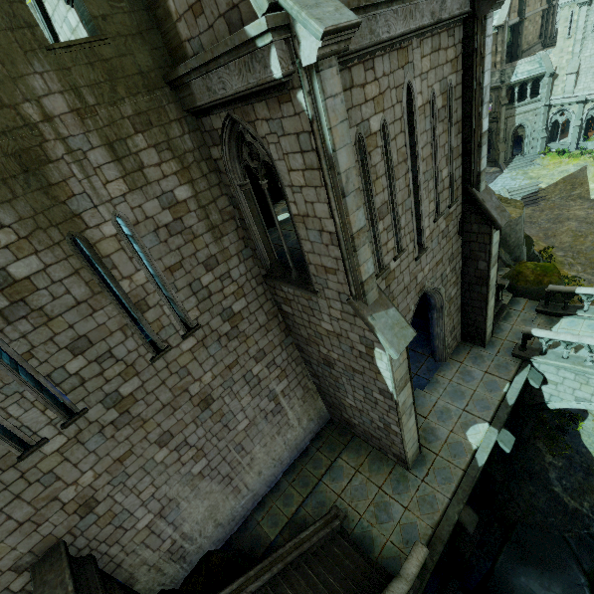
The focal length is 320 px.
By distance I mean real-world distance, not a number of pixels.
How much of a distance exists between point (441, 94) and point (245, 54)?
20.0ft

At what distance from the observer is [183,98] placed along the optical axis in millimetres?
7135

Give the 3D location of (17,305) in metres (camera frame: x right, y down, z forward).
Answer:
(-5.49, 0.17, 6.31)

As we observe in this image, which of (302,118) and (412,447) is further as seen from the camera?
(412,447)

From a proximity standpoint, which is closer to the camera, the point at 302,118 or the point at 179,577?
the point at 302,118

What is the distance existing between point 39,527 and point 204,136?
394 inches

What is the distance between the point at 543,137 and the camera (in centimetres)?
3765

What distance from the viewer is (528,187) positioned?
34.4 m

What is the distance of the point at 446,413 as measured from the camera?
12.4 meters

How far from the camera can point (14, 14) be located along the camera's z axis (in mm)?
5301

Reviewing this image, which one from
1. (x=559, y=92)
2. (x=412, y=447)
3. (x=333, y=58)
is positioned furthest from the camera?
(x=559, y=92)

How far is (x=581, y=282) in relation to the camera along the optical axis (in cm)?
2338

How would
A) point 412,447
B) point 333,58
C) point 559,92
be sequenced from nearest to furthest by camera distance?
point 333,58
point 412,447
point 559,92

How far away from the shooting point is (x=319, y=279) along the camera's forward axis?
8052 mm

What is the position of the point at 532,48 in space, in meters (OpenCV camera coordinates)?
(29.26, -30.87, 38.83)

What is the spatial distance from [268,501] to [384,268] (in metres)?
9.41

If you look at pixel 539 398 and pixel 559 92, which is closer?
pixel 539 398

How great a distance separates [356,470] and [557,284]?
13.2 m

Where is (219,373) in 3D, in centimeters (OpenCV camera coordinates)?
(-239, 236, 986)

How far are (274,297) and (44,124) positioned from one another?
6929 mm

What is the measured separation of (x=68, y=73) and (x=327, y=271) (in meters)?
6.36

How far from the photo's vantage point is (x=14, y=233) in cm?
600

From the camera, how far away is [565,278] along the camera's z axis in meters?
23.8
